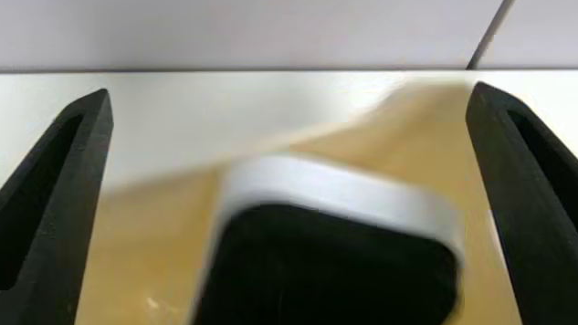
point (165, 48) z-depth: 10.2 inches
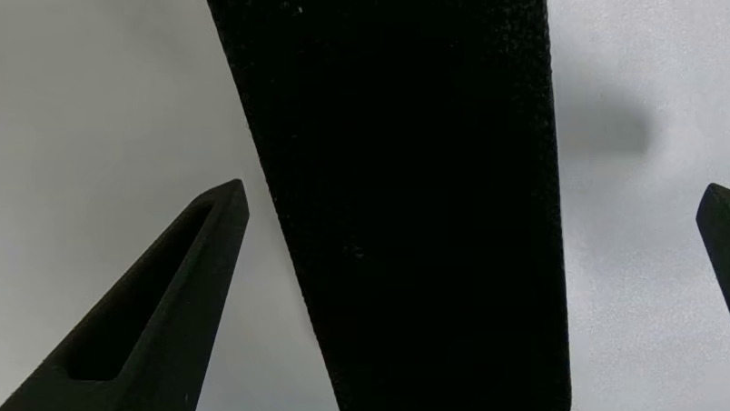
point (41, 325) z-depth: 6.9 inches
